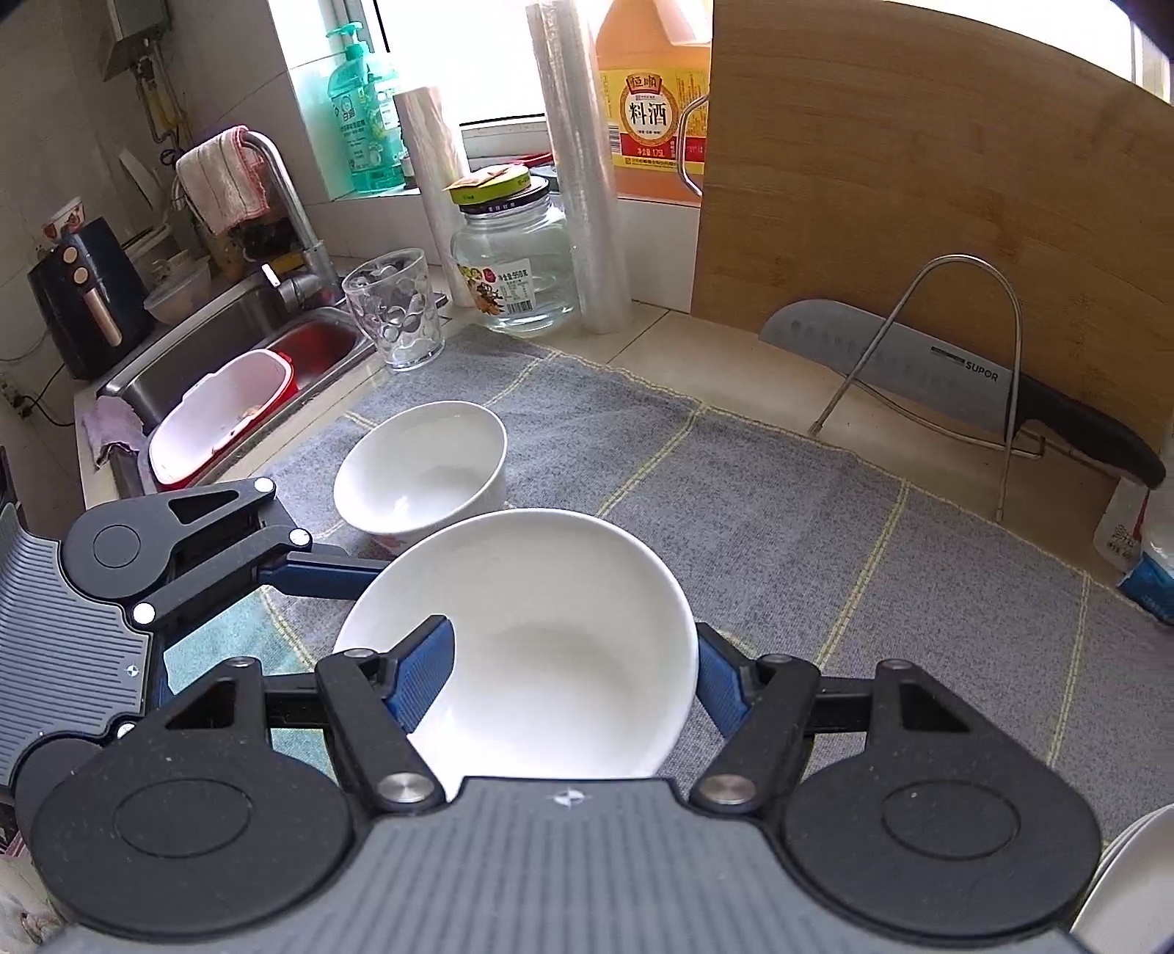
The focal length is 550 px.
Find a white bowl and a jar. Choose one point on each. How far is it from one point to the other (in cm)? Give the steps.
White bowl: at (430, 468), depth: about 35.5 cm
Jar: at (511, 246), depth: about 42.6 cm
Gap across the image: about 20.0 cm
Depth gap = 42.6 - 35.5 = 7.1 cm
Total distance = sqrt(gap across the image^2 + depth gap^2) = sqrt(20.0^2 + 7.1^2) = 21.2 cm
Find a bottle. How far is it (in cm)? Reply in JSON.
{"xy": [650, 44], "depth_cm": 31.0}
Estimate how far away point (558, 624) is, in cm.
16.0
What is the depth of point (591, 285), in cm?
44.4
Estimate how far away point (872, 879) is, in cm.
3.8
